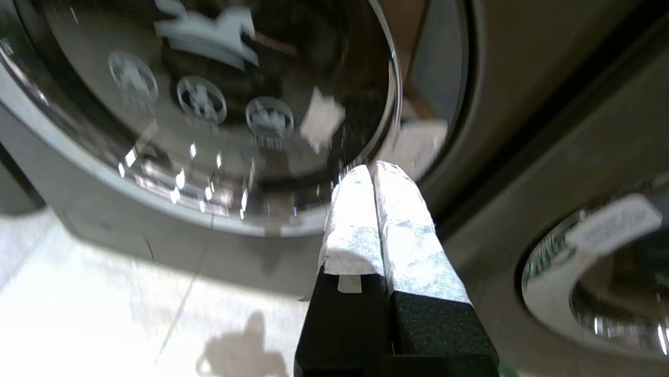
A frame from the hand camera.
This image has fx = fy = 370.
Operator: Can you tell how far point (45, 66) is from the camera in centimetres? Answer in JSON.
Robot: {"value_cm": 42.5}
Operator: How far does point (114, 366) lie from the point of view of this shot in centimetres? Answer in JSON.
Robot: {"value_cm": 76.2}
Operator: For this image, determine the depth of point (582, 15). I need it in centimetres. Answer in JSON.
Robot: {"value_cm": 25.9}
Operator: Work out which of point (154, 343) and point (184, 135) is closer to the camera. Answer in JSON.
Robot: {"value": "point (184, 135)"}
Operator: What's the straight distance from point (582, 15) over to point (215, 120) in centimetres? Answer in JSON.
Robot: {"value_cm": 36.3}
